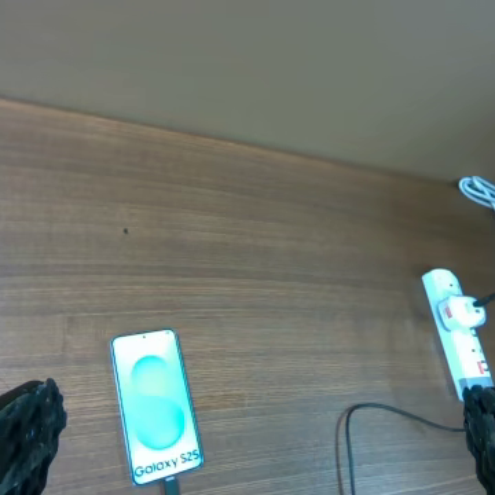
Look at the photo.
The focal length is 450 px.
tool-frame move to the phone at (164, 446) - 0.103 m left, 0.290 m down and 0.232 m forward
